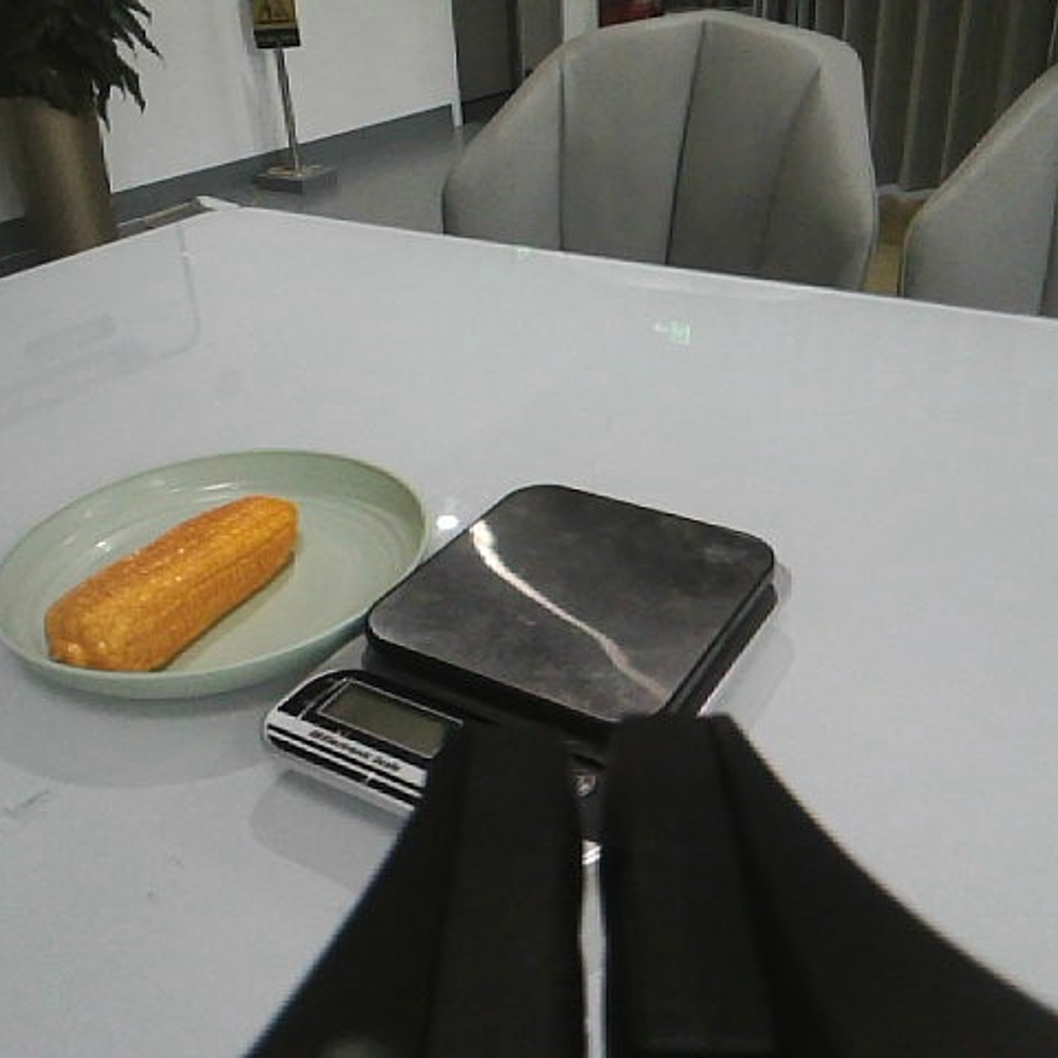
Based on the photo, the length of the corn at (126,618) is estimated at 124 millimetres.
